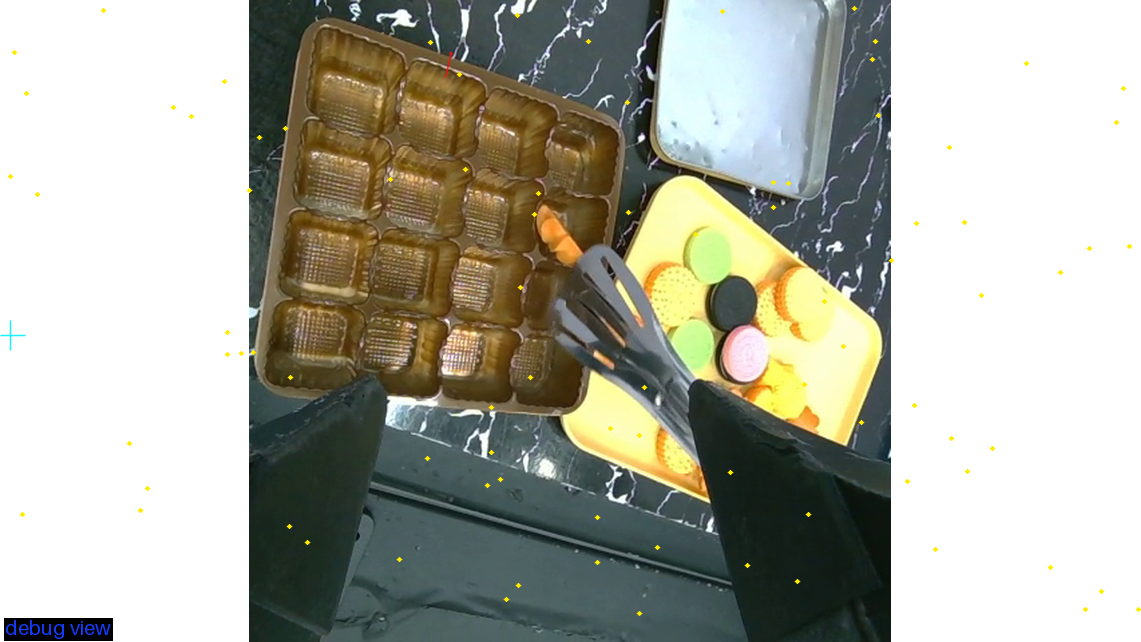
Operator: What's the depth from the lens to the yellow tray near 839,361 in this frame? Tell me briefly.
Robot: Depth: 497 mm.
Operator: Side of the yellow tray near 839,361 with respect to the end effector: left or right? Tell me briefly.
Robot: The answer is right.
